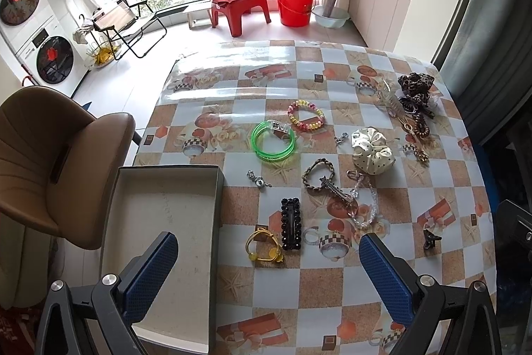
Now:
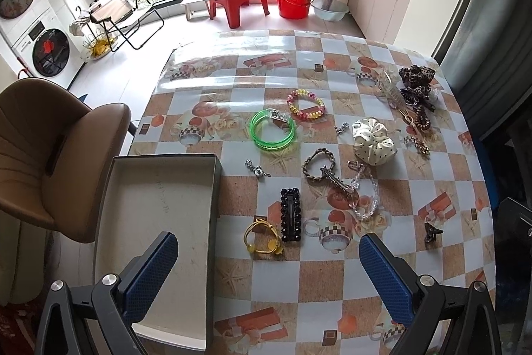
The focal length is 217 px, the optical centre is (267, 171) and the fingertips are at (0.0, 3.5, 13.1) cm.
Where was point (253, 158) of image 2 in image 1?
[254, 169]
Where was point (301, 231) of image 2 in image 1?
[301, 240]
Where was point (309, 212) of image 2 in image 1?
[309, 221]
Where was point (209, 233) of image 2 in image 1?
[212, 241]
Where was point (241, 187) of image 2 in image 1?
[243, 198]
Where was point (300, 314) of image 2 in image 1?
[300, 320]
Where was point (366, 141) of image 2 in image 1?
[365, 150]
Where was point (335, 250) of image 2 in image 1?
[334, 258]
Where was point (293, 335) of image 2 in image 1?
[293, 340]
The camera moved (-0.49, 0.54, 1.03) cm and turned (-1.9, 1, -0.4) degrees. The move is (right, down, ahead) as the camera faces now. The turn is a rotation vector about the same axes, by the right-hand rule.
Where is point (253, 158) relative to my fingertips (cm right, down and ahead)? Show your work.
Match in image 1: (254, 169)
Lens distortion: small
With the camera's turn undone = (254, 169) rotated by (1.9, -1, 0.4) degrees = (250, 162)
Parallax in y = 162 − 158 = 4 px, too small to triangulate
Estimated depth ≈ 35.5 cm
Right of the camera = (x − centre x) × depth / focal length = (253 − 267) × 35.5 / 217 = -2.3 cm
Down from the camera = (y − centre y) × depth / focal length = (158 − 171) × 35.5 / 217 = -2.1 cm
Offset = (right, down, depth) − fingertips = (-2.3, -2.1, 35.5) − (0.0, 3.5, 13.1) = (-2.3, -5.6, 22.4) cm
Between the fingers? no
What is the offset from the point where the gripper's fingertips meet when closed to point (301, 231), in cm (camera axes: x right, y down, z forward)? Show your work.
Match in image 1: (301, 240)
Lens distortion: small
With the camera's turn undone = (301, 240) rotated by (1.9, -1, 0.4) degrees = (296, 232)
Parallax in x = 296 − 301 = -5 px, too small to triangulate
Estimated depth ≈ 29.8 cm
Right of the camera ≈ 4.8 cm
Down from the camera ≈ 8.5 cm
Offset = (right, down, depth) − fingertips = (4.8, 8.5, 29.8) − (0.0, 3.5, 13.1) = (4.8, 5.0, 16.7) cm
Between the fingers? no
